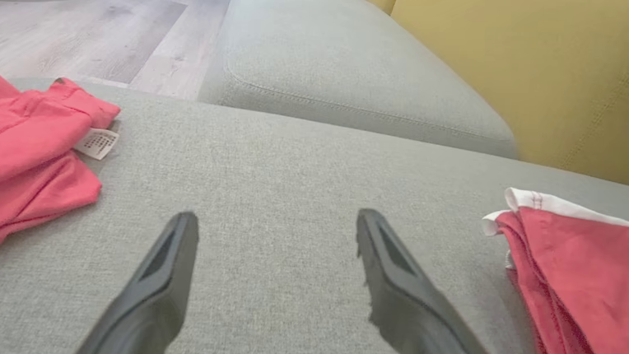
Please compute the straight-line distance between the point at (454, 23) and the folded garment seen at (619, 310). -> 41.3 in.
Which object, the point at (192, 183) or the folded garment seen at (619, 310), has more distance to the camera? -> The point at (192, 183).
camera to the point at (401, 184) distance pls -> 14.7 in.
